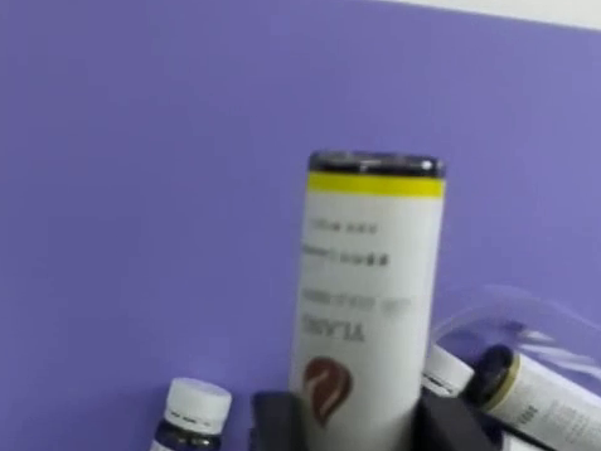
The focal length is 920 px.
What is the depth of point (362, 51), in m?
0.316
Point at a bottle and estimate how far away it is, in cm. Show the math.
Pixel: (372, 296)
Edge pixels: (294, 325), (426, 340)
Span in the image = √((426 - 294)² + (340 - 325)²) = 133 px
Actual span ≈ 2.3 cm
Depth = focal length × actual span / span in the image = 920 × 2.3 / 133 = 15.9 cm
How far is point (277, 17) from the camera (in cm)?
31.4
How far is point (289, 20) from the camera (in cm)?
31.4
